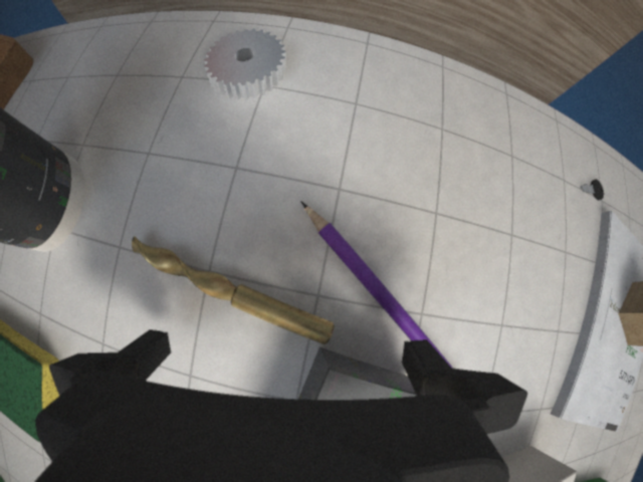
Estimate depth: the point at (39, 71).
0.161 metres from the camera.
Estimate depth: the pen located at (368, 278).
0.152 metres from the camera.
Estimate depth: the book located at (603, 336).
0.157 metres from the camera.
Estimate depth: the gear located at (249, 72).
0.157 metres from the camera.
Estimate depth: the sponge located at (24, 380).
0.107 metres from the camera.
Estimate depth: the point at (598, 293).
0.165 metres from the camera.
